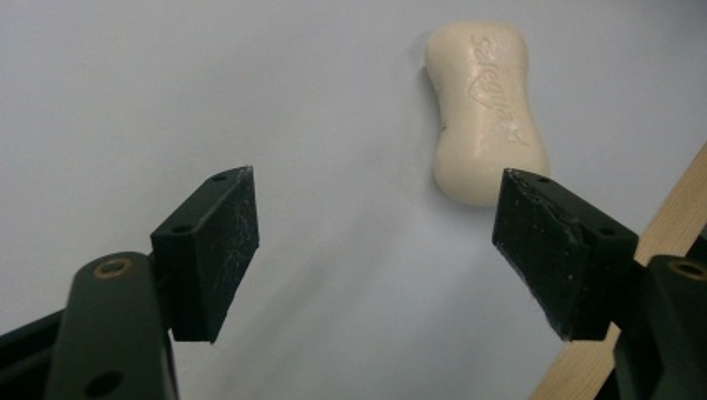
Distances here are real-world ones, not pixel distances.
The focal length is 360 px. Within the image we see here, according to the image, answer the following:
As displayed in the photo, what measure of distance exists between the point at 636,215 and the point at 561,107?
6.8 centimetres

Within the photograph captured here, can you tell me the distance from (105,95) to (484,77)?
0.182 metres

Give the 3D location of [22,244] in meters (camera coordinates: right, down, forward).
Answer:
(-0.142, 0.019, 0.154)

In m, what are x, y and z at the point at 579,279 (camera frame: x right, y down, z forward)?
(0.047, 0.016, 0.074)

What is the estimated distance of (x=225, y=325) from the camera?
5.96 inches

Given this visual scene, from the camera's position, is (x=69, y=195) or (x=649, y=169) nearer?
(x=69, y=195)

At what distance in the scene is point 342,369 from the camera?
0.150 meters

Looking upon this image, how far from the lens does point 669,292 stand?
2.49 inches

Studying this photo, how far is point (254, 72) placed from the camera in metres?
0.188

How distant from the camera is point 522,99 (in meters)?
0.161

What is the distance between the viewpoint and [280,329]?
0.153 m

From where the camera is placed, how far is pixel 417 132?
0.608 ft

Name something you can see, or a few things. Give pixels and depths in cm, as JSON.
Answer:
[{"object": "cream soap bar", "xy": [486, 107], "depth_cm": 15.7}]

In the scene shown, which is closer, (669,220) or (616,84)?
(669,220)

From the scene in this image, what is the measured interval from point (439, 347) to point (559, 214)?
0.312 ft

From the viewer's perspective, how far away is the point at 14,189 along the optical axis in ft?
0.528

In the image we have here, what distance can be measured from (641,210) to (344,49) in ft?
0.576
